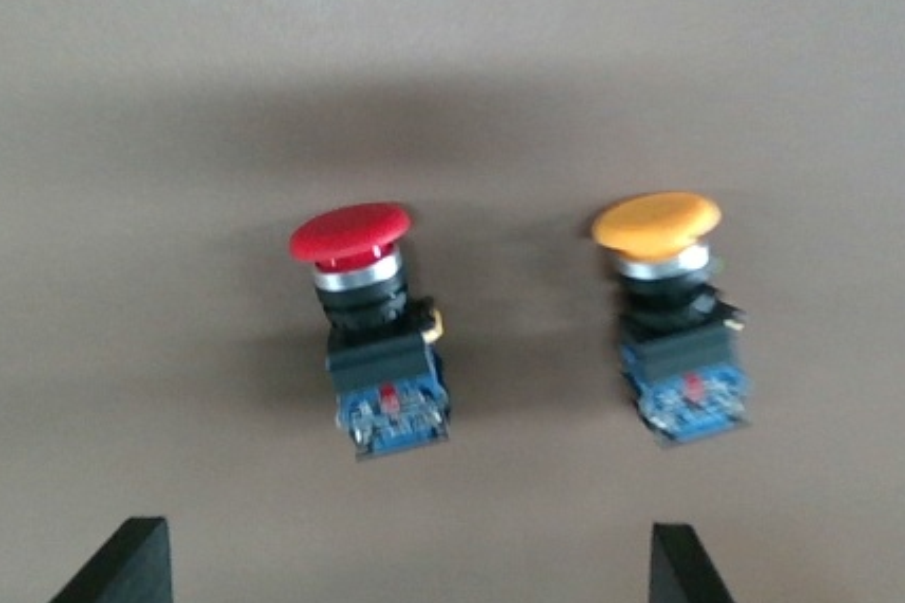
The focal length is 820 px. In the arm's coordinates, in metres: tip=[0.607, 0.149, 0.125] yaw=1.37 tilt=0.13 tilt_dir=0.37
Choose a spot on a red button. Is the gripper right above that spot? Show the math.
Red button: at (366, 329)
Where the gripper would land: (413, 362)
Error right in the picture ≈ -0.014 m
Error up in the picture ≈ 0.010 m
Picture right, in the arm's axes = (cos(yaw), sin(yaw)) = (cos(1.37), sin(1.37)) = (0.199, 0.980)
Picture up, in the arm's axes = (-sin(yaw), cos(yaw)) = (-0.980, 0.199)
Move = error right × picture right + error up × picture up = -0.014 × (0.199, 0.980) + 0.010 × (-0.980, 0.199) = (-0.013, -0.012) m
New position = tip + move = (0.607, 0.149) + (-0.013, -0.012) = (0.594, 0.137) m
Distance to move = √((-0.013)² + (-0.012)²) = 0.018 m
Lined up (within 0.02 m)? 0.018 < 0.02, so yes
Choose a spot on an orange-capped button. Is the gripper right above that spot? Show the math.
Orange-capped button: at (675, 318)
Where the gripper would land: (413, 362)
Error right in the picture ≈ 0.086 m
Error up in the picture ≈ 0.010 m
Picture right, in the arm's axes = (cos(yaw), sin(yaw)) = (cos(1.37), sin(1.37)) = (0.199, 0.980)
Picture up, in the arm's axes = (-sin(yaw), cos(yaw)) = (-0.980, 0.199)
Move = error right × picture right + error up × picture up = 0.086 × (0.199, 0.980) + 0.010 × (-0.980, 0.199) = (0.007, 0.086) m
New position = tip + move = (0.607, 0.149) + (0.007, 0.086) = (0.614, 0.235) m
Distance to move = √(0.007² + 0.086²) = 0.086 m
Lined up (within 0.02 m)? 0.086 ≥ 0.02, so no
